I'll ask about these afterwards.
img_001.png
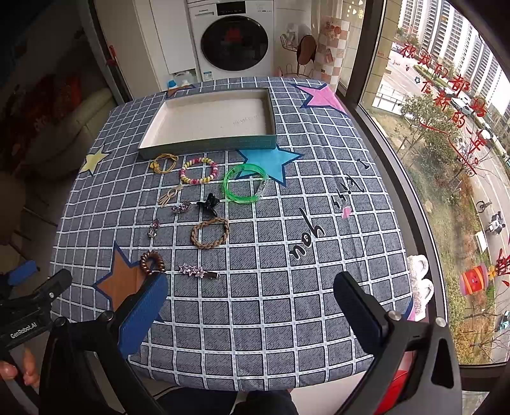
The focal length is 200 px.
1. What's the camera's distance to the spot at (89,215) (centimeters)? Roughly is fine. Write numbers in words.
thirty-three centimetres
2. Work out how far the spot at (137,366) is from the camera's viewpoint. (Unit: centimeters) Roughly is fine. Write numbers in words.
twenty centimetres
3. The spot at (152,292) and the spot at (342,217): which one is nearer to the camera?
the spot at (152,292)
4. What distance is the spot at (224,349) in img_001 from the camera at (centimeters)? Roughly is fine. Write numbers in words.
twenty-two centimetres
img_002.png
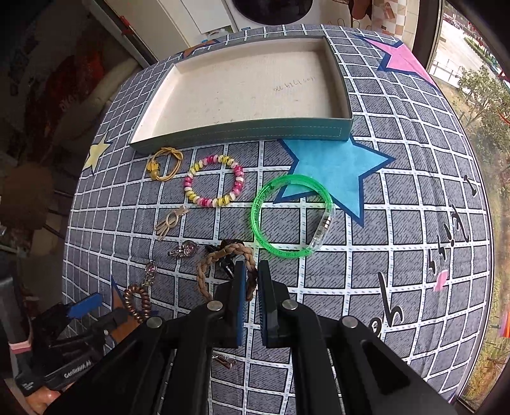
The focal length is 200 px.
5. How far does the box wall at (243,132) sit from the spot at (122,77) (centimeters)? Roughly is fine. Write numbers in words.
one hundred twenty-five centimetres
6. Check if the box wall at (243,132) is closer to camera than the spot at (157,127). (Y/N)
Y
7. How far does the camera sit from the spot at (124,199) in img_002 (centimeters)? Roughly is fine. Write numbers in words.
twenty-five centimetres
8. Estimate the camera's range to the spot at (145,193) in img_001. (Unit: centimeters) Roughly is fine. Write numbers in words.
thirty-four centimetres
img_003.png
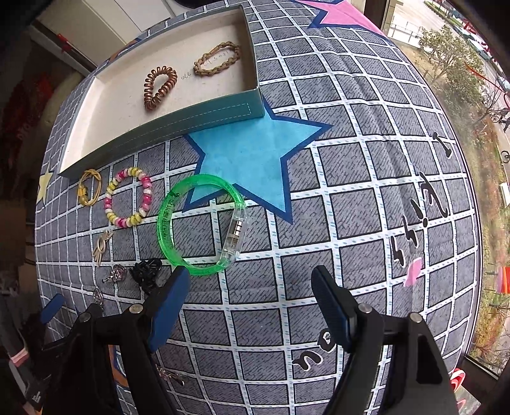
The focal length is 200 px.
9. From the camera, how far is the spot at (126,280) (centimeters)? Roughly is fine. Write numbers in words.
sixteen centimetres
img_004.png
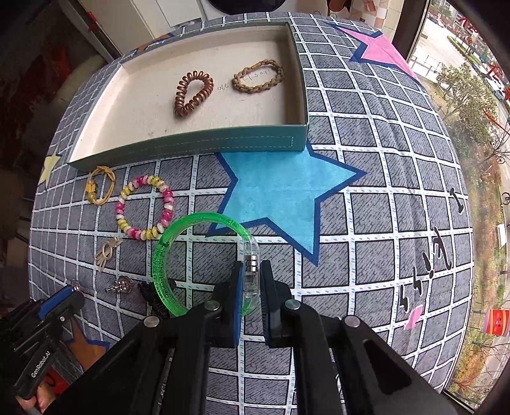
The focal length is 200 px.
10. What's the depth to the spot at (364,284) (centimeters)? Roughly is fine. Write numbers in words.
thirteen centimetres
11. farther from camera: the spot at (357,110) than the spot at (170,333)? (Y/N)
Y
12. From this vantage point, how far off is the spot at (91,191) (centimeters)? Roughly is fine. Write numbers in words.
eighteen centimetres
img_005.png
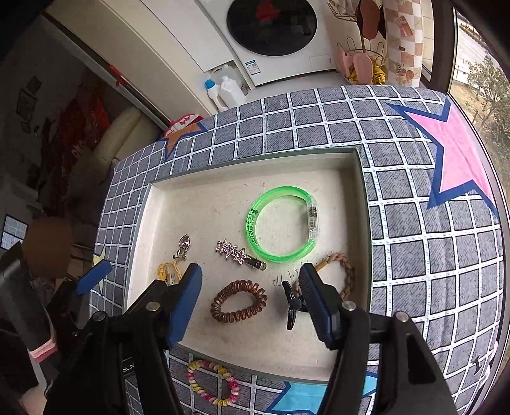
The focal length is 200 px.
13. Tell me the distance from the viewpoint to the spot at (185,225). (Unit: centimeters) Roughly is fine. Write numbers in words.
twenty-six centimetres
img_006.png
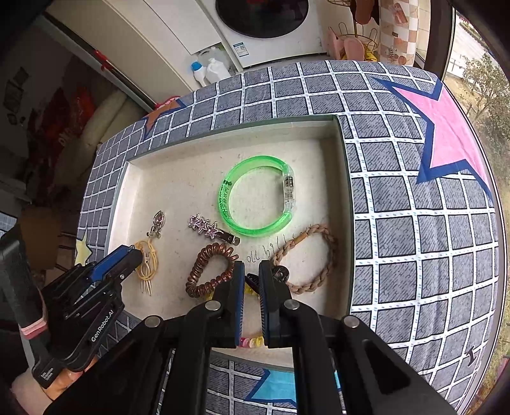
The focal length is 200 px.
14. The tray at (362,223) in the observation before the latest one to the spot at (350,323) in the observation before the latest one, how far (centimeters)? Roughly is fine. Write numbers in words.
eleven centimetres
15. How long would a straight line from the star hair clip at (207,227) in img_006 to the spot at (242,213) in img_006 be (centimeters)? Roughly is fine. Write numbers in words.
four centimetres
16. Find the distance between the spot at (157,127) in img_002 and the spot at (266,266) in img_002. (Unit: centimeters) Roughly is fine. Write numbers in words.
twenty-eight centimetres
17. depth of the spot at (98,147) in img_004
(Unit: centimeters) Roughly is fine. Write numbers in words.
twenty centimetres
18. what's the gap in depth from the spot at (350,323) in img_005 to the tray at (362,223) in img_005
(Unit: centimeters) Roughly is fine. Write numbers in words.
nine centimetres
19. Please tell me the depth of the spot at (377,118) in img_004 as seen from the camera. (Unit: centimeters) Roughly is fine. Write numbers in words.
fifteen centimetres
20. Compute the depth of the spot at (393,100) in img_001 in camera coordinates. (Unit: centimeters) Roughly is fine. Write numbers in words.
one hundred centimetres
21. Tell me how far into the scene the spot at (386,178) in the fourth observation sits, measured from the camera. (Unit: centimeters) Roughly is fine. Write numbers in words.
fourteen centimetres
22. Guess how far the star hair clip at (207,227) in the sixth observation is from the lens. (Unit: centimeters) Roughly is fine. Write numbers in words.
nineteen centimetres
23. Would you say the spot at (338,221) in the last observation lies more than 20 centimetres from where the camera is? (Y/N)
N
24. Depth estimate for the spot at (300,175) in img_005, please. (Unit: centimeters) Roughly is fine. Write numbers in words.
twenty-one centimetres
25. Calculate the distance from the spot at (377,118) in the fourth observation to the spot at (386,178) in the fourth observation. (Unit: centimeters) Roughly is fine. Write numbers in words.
seven centimetres
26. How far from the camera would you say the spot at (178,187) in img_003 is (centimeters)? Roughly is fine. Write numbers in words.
fifteen centimetres
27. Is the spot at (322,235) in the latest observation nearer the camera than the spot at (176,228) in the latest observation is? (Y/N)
Y
